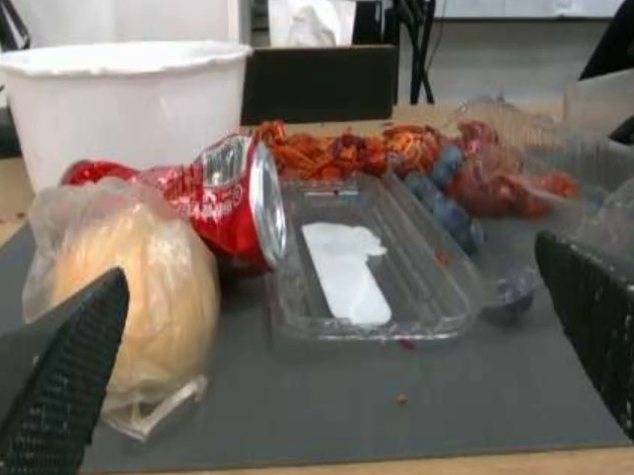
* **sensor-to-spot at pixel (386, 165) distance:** 17.3 inches.
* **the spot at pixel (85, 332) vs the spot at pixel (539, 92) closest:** The spot at pixel (85, 332).
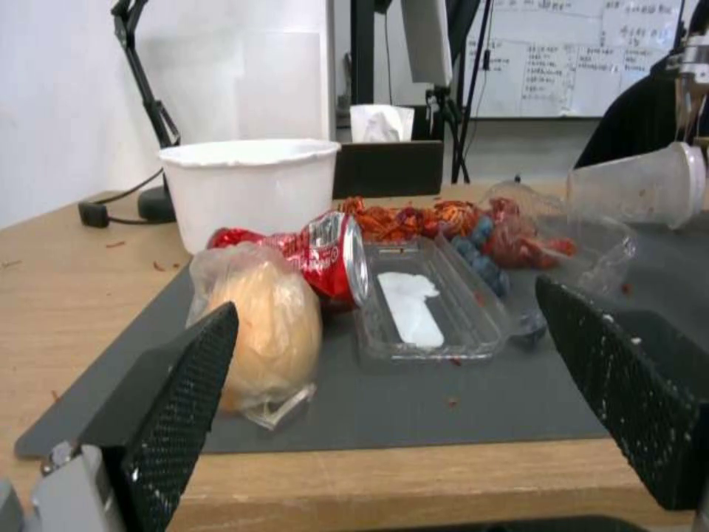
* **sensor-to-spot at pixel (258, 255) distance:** 9.4 inches.
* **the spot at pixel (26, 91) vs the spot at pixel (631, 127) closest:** The spot at pixel (26, 91).
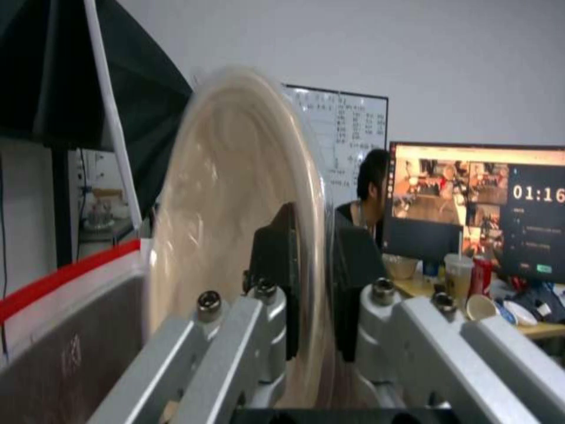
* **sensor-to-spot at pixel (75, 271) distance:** 9.6 inches.
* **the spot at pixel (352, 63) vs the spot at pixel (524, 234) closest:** The spot at pixel (524, 234).
